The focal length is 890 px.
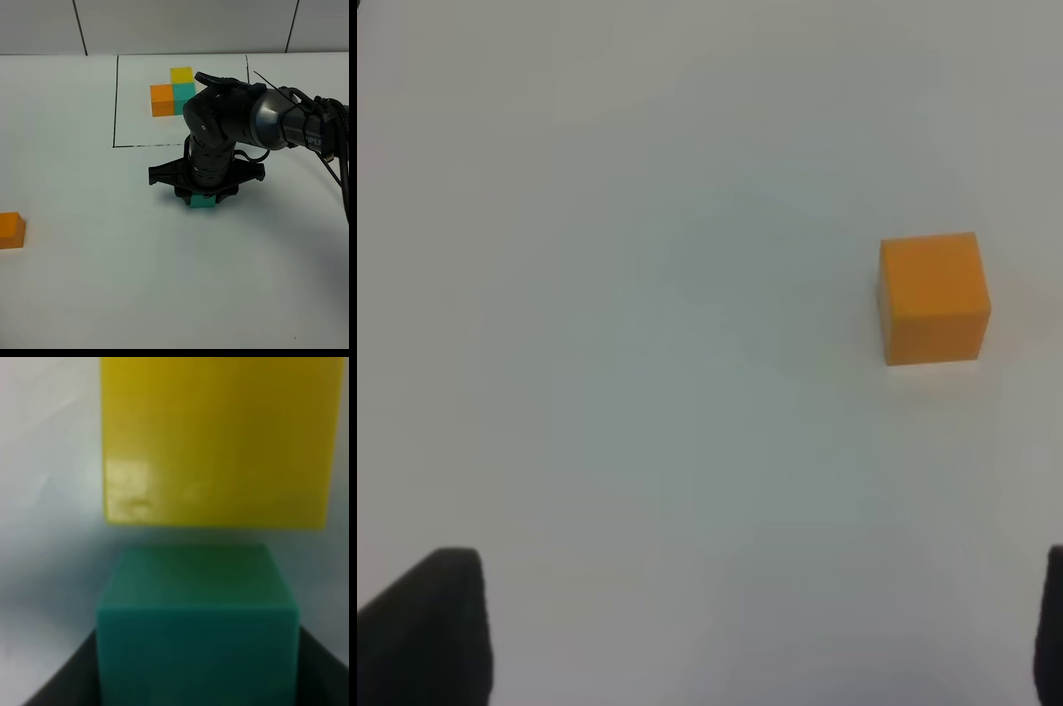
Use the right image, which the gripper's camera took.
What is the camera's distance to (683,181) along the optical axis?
0.46 m

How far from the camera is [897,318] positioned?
0.36 metres

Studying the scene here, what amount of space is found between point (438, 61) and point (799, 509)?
0.34m

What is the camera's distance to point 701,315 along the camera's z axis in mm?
418

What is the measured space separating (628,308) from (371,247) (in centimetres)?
14.1

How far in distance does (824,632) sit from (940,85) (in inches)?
11.57

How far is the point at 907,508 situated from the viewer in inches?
14.19

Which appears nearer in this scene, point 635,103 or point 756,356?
point 756,356

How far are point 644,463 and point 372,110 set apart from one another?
27.5cm

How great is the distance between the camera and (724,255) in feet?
1.43

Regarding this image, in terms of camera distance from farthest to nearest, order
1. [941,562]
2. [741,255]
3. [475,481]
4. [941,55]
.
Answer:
[941,55]
[741,255]
[475,481]
[941,562]

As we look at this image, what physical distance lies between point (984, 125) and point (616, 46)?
212mm

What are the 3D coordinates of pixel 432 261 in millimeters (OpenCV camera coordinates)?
(-138, -46, 452)

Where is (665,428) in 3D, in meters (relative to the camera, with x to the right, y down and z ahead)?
(-0.020, 0.033, 0.391)

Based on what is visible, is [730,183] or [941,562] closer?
[941,562]

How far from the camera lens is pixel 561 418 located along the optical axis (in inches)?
15.71

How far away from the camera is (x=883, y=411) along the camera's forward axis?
0.38m

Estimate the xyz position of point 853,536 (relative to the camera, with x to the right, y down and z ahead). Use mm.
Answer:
(57, 73, 357)

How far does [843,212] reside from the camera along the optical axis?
0.44 meters

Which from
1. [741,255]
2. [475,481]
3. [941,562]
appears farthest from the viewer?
[741,255]

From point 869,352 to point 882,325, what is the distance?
0.01 m

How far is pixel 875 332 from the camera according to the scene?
1.323 ft

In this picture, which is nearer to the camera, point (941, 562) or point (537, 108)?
point (941, 562)
